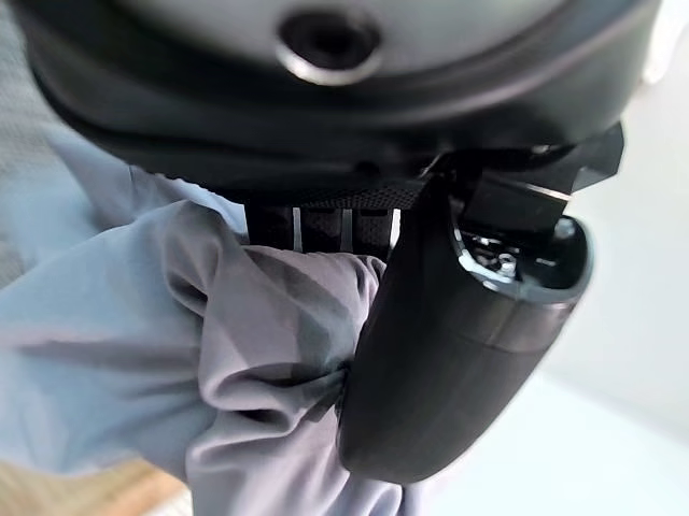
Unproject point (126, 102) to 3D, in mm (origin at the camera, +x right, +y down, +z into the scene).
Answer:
(-34, -24, 46)

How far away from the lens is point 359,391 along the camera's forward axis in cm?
8.8

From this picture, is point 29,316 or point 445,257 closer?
point 445,257

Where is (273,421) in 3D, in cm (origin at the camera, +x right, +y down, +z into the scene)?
(-2.4, 4.1, 8.9)

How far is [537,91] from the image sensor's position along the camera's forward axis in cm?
4.8

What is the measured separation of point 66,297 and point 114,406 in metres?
0.037

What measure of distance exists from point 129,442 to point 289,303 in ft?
0.219

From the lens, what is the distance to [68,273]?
0.330 ft

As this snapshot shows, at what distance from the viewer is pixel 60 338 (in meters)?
0.098

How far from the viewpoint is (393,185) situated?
0.259ft

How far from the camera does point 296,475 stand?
0.317 feet

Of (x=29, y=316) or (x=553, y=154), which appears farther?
(x=29, y=316)

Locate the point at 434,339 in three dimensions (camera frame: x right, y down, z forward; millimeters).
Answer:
(16, 15, 70)

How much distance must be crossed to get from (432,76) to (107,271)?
0.104 meters

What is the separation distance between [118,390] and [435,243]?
0.343 feet

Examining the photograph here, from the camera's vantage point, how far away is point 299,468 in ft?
0.316

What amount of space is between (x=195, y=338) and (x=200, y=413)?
2.3 centimetres

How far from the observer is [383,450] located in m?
0.088

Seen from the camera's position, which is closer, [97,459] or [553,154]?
[553,154]

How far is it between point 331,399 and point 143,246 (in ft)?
0.228

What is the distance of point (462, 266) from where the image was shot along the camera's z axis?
0.202ft
